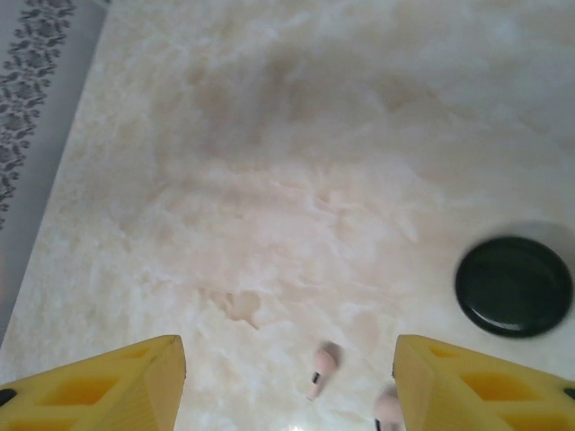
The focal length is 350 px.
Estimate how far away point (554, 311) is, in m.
0.15
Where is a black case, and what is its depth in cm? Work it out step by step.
Position in the image: (513, 285)
Opposite edges: (513, 236), (513, 338)
Span in pixels = 338 − 236 = 102 px
Physical span ≈ 4.7 cm
Depth = focal length × physical span / span in pixels = 350 × 4.7 / 102 = 16.1 cm
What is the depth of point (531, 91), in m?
0.19
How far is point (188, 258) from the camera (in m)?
0.34
